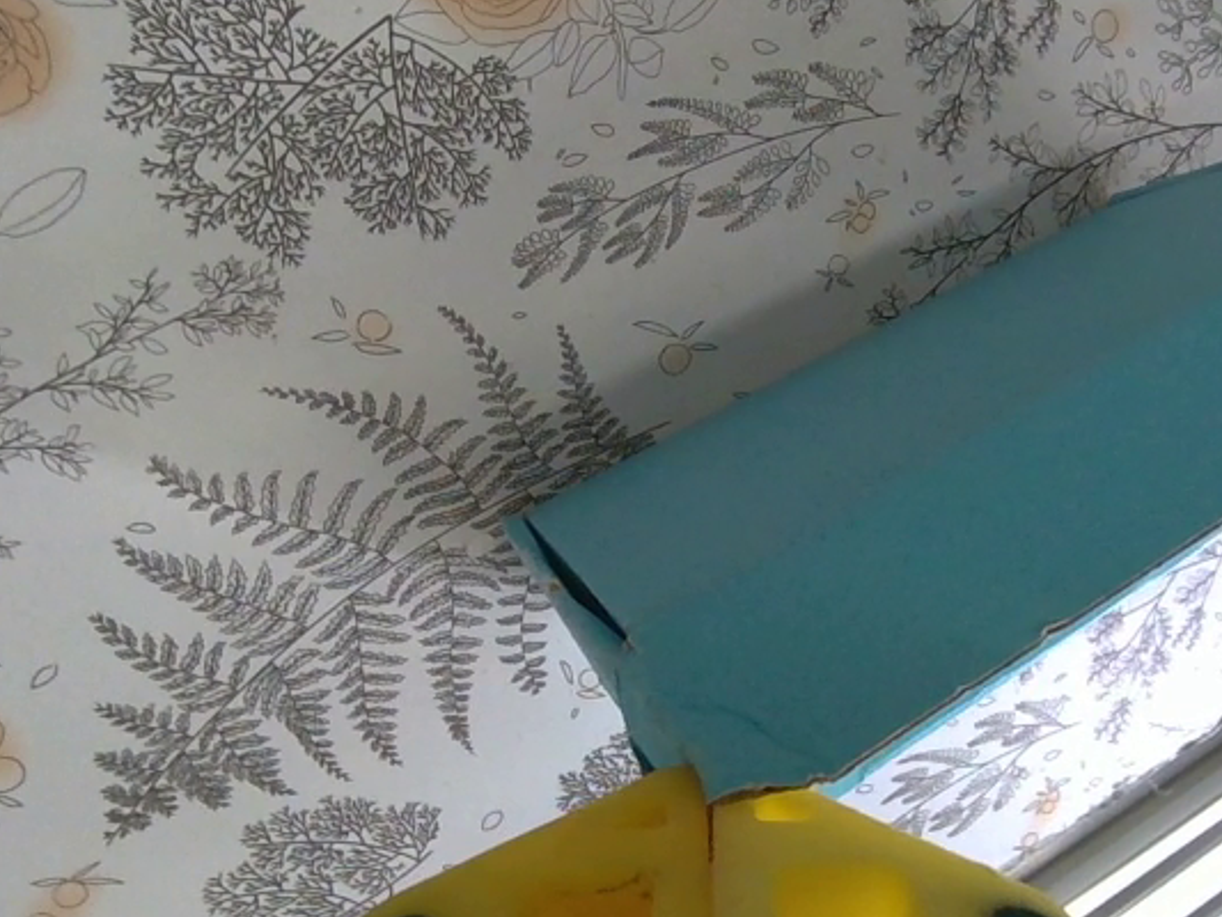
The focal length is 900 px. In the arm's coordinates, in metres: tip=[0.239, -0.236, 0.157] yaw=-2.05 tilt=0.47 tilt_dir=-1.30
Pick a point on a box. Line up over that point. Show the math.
Box: at (805, 576)
Going straight down, the gripper lands at: (515, 551)
Gap right in the picture ≈ 0.014 m
Gap up in the picture ≈ 0.023 m (measured in the arm's xy plane; from this camera angle, the point appears below the landing spot)
Picture right, in the arm's axes = (cos(yaw), sin(yaw)) = (cos(-2.05), sin(-2.05)) = (-0.461, -0.887)
Picture up, in the arm's axes = (-sin(yaw), cos(yaw)) = (0.887, -0.461)
Move = gap right × picture right + gap up × picture up = 0.014 × (-0.461, -0.887) + 0.023 × (0.887, -0.461) = (0.014, -0.023) m
Target = tip + move = (0.239, -0.236) + (0.014, -0.023) = (0.253, -0.259) m
Distance to move = √(0.014² + (-0.023)²) = 0.027 m
Lined up to begin with (within 0.02 m)? 0.027 ≥ 0.02, so no
